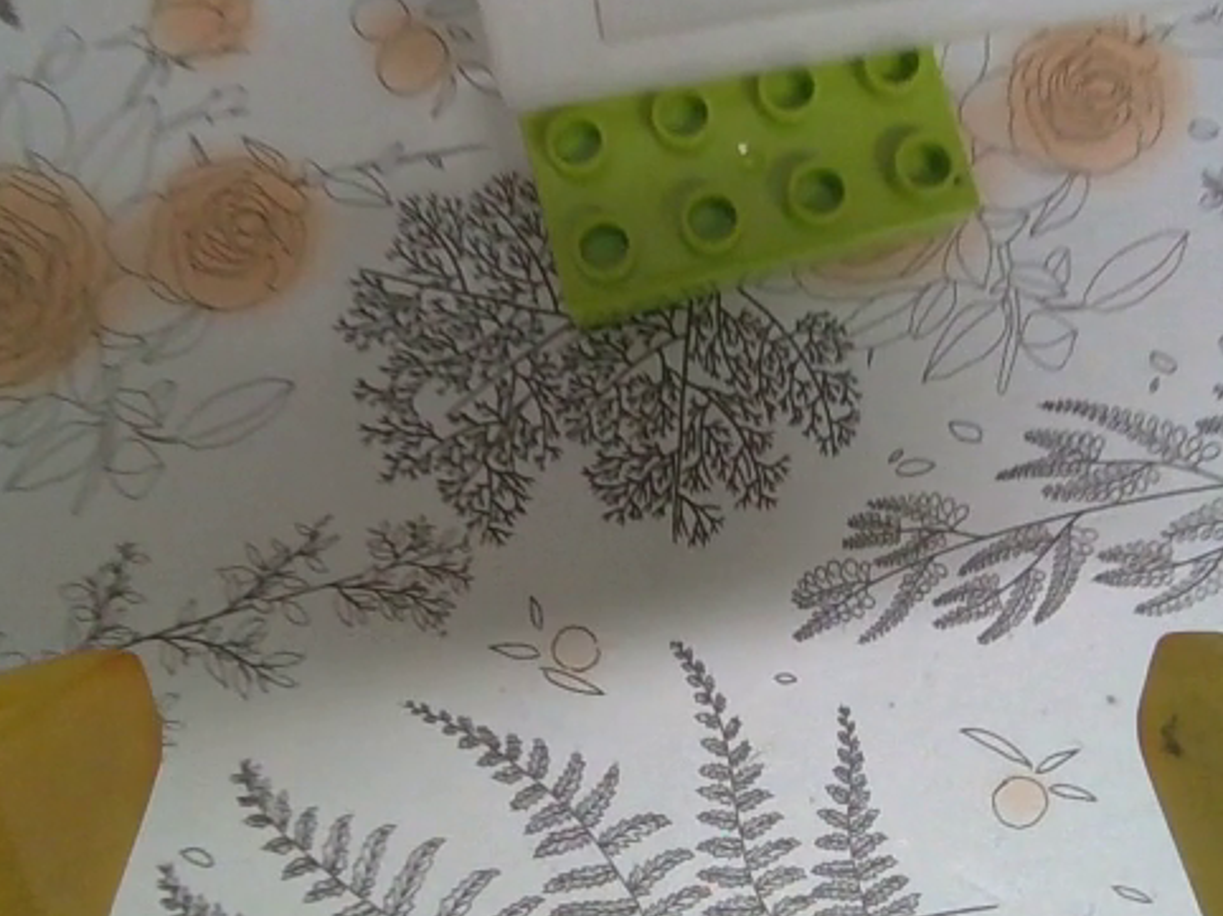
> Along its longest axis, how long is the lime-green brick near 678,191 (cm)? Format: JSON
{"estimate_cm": 6.2}
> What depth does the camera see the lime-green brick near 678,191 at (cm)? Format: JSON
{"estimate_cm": 14.6}
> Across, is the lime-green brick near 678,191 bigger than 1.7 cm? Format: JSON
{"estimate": true}
